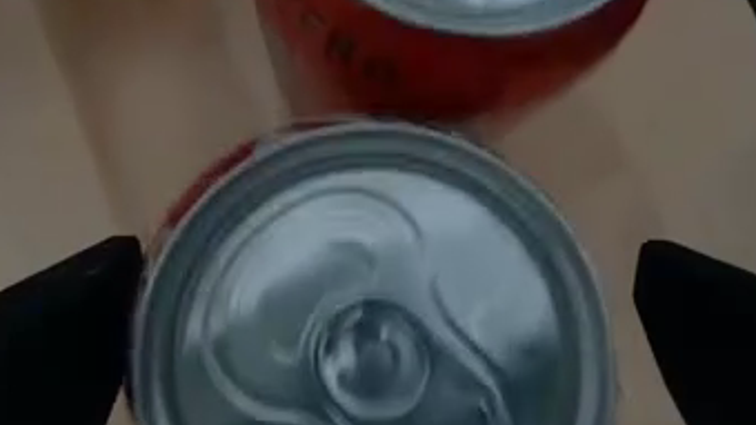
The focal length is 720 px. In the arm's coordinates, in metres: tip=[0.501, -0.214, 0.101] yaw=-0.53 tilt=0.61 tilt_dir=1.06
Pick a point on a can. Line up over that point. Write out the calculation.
Can: at (374, 386)
Spot straight below the gripper: (398, 276)
Gap right in the image: about -0.005 m
Gap up in the image: about -0.015 m
Image right, in the arm's axes = (cos(yaw), sin(yaw)) = (cos(-0.53), sin(-0.53)) = (0.863, -0.506)
Image up, in the arm's axes = (-sin(yaw), cos(yaw)) = (0.506, 0.863)
Move = gap right * image right + gap up * image up = -0.005 * (0.863, -0.506) + (-0.015) * (0.506, 0.863) = (-0.012, -0.010) m
New position = tip + move = (0.501, -0.214) + (-0.012, -0.010) = (0.489, -0.224) m
Length of the move = sqrt((-0.012)^2 + (-0.010)^2) = 0.016 m
Lined up to begin with (within 0.02 m)? 0.016 < 0.02, so yes
